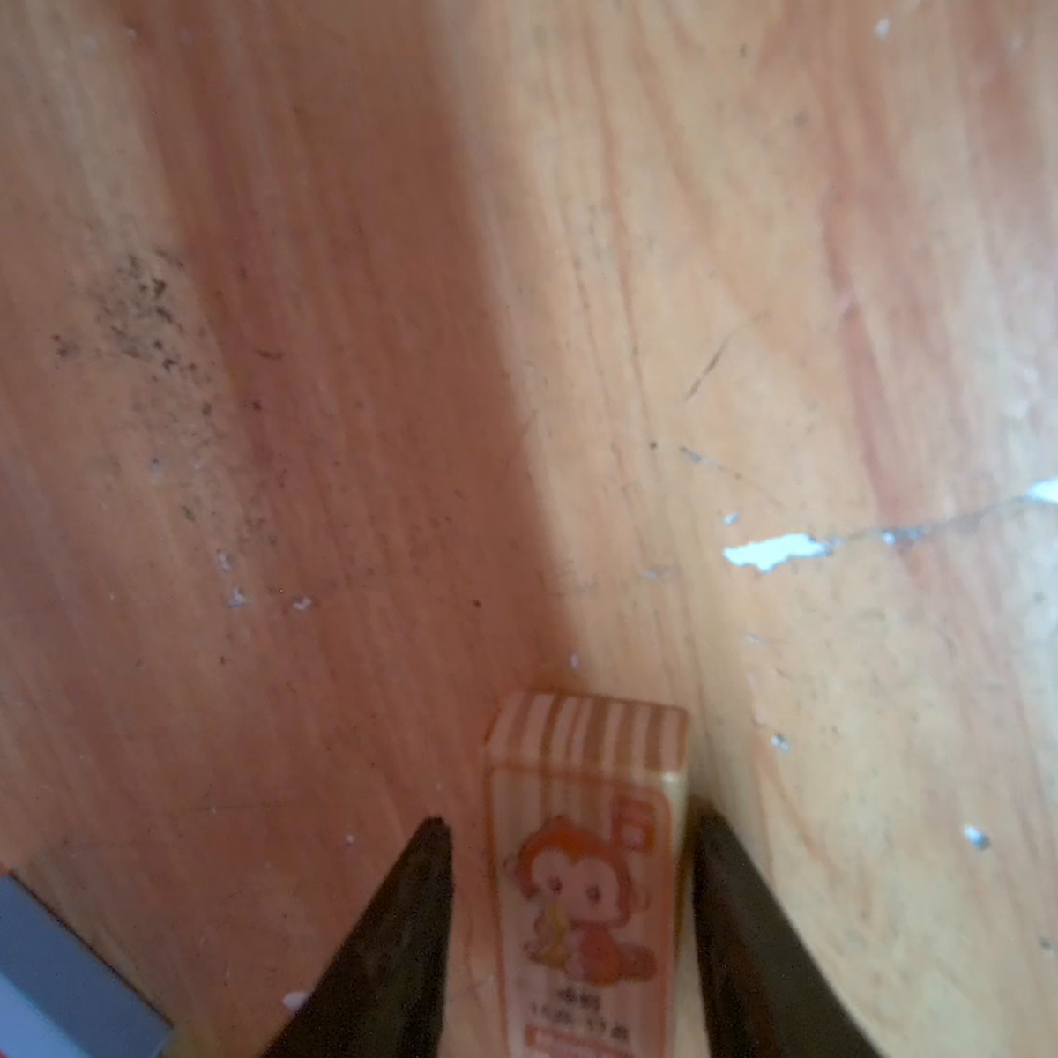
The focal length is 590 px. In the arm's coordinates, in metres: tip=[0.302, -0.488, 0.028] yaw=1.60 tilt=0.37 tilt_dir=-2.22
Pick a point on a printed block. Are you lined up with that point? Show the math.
Printed block: at (584, 881)
Where the gripper would land: (572, 846)
Gap right in the picture ≈ 0.005 m
Gap up in the picture ≈ 0.005 m (measured in the arm's xy plane; from this camera angle, the point appears below the landing spot)
Picture right, in the arm's axes = (cos(yaw), sin(yaw)) = (cos(1.60), sin(1.60)) = (-0.029, 1.000)
Picture up, in the arm's axes = (-sin(yaw), cos(yaw)) = (-1.000, -0.029)
Move = gap right × picture right + gap up × picture up = 0.005 × (-0.029, 1.000) + 0.005 × (-1.000, -0.029) = (-0.005, 0.005) m
New position = tip + move = (0.302, -0.488) + (-0.005, 0.005) = (0.297, -0.483) m
Distance to move = √((-0.005)² + 0.005²) = 0.007 m
Lined up (within 0.02 m)? 0.007 < 0.02, so yes
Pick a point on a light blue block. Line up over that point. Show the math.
Light blue block: at (37, 980)
Where the gripper would land: (572, 846)
Gap right in the picture ≈ -0.133 m
Gap up in the picture ≈ -0.064 m
Picture right, in the arm's axes = (cos(yaw), sin(yaw)) = (cos(1.60), sin(1.60)) = (-0.029, 1.000)
Picture up, in the arm's axes = (-sin(yaw), cos(yaw)) = (-1.000, -0.029)
Move = gap right × picture right + gap up × picture up = -0.133 × (-0.029, 1.000) + (-0.064) × (-1.000, -0.029) = (0.068, -0.131) m
New position = tip + move = (0.302, -0.488) + (0.068, -0.131) = (0.370, -0.619) m
Distance to move = √(0.068² + (-0.131)²) = 0.148 m
Lined up before moving (within 0.02 m)? 0.148 ≥ 0.02, so no
